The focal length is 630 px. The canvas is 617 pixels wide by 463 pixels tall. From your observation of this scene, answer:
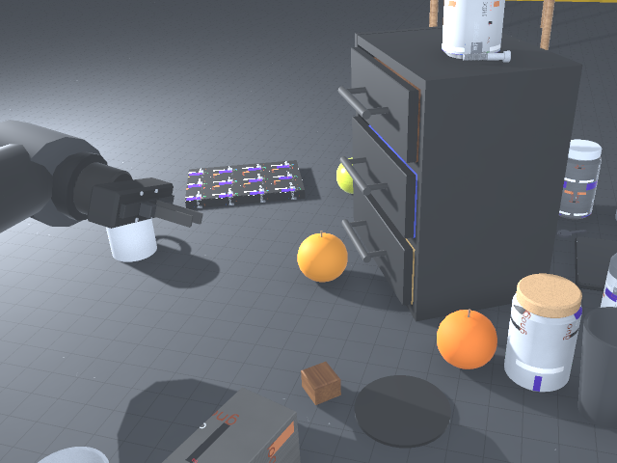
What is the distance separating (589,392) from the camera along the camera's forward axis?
0.625m

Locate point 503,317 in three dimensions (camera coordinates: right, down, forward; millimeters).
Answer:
(254, 112, 805)

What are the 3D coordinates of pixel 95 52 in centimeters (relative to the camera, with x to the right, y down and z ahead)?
(-76.2, -64.3, 229.8)

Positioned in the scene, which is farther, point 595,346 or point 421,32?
point 421,32

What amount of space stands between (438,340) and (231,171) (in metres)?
0.643

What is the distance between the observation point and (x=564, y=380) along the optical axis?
0.677m

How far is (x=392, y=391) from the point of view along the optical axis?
27.31 inches

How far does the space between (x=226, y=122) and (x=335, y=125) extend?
0.272 meters

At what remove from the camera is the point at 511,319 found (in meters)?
0.676

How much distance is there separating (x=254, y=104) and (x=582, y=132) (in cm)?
82.0

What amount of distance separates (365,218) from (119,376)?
0.406m

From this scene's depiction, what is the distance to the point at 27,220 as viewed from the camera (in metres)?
1.124

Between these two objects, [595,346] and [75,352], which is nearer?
[595,346]

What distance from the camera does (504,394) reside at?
68.5 cm

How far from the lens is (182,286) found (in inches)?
35.83

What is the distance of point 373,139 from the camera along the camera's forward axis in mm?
839

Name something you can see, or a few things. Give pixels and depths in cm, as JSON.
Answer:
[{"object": "book", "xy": [244, 184], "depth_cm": 117.3}, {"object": "bolt", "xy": [489, 56], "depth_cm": 71.2}, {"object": "block", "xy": [321, 383], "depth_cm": 68.0}]

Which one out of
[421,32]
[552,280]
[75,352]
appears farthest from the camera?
[421,32]
